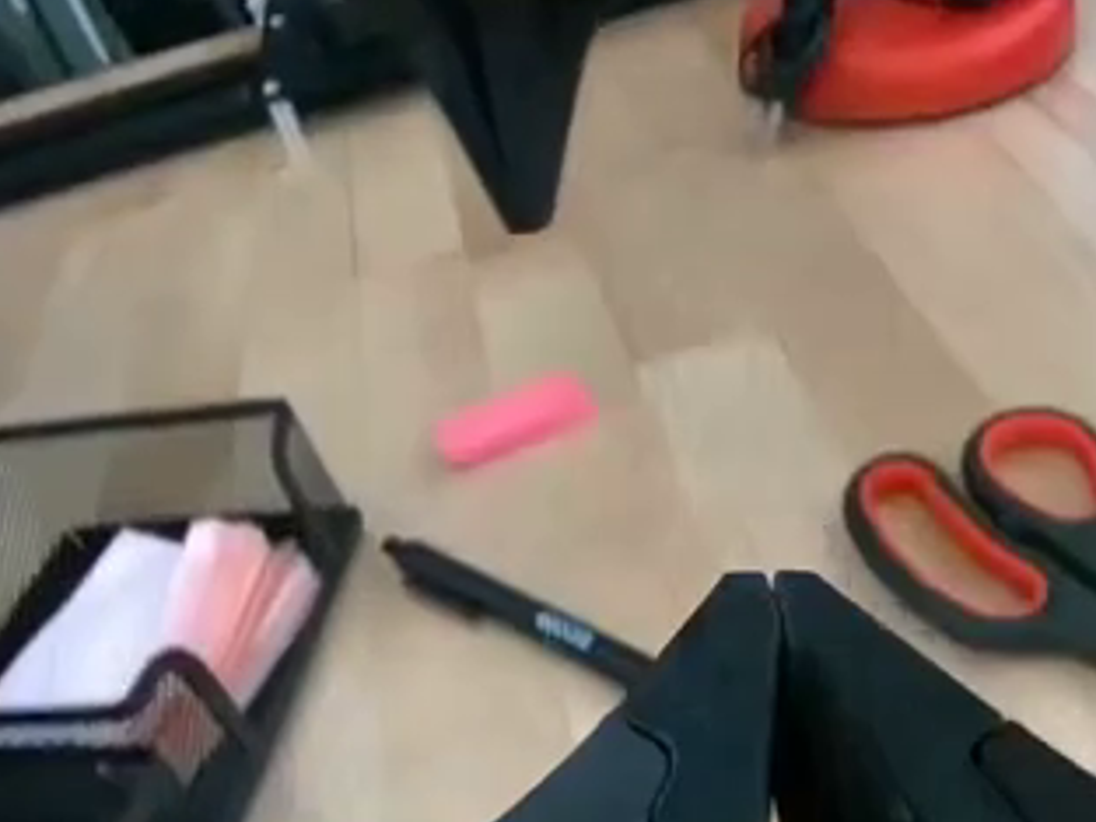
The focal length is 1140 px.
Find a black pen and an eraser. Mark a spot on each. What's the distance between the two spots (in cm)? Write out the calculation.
Black pen: at (470, 592), depth ≈ 30.6 cm
Eraser: at (533, 414), depth ≈ 36.4 cm
Gap in the image plane ≈ 5.0 cm
Depth gap = 36.4 - 30.6 = 5.8 cm
Distance = √(gap in the image plane² + depth gap²) = √(5.0² + 5.8²) = 7.7 cm
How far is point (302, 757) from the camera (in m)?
0.29
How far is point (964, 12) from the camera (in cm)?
45.9
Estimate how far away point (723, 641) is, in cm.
8.7
